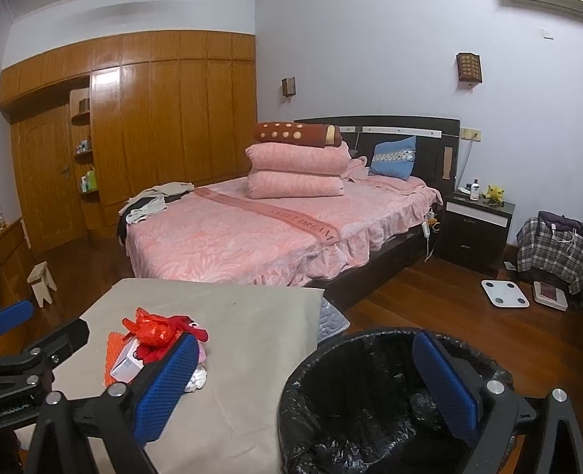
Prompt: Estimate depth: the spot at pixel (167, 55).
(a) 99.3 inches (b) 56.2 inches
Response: (a)

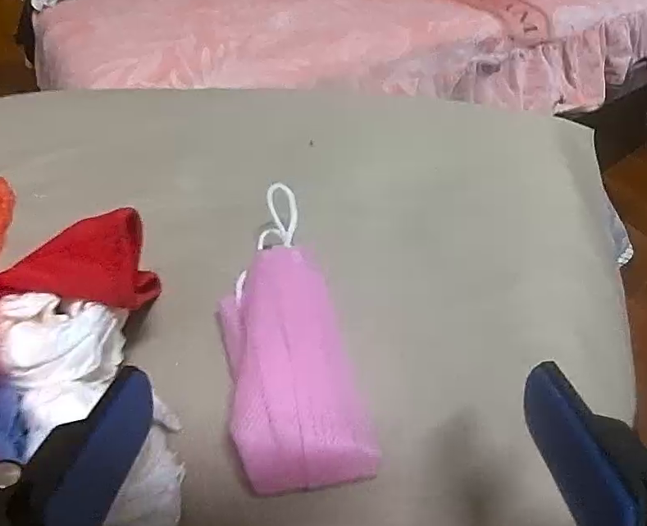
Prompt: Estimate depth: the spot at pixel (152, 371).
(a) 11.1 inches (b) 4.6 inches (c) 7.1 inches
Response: (c)

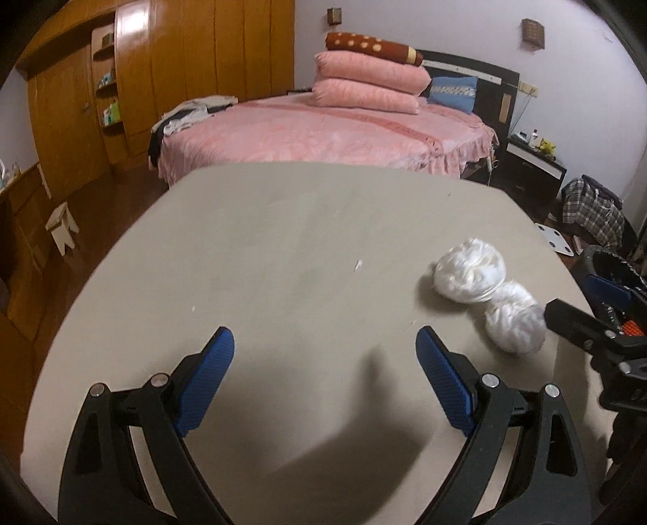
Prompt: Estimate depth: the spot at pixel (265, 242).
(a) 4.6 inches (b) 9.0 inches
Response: (b)

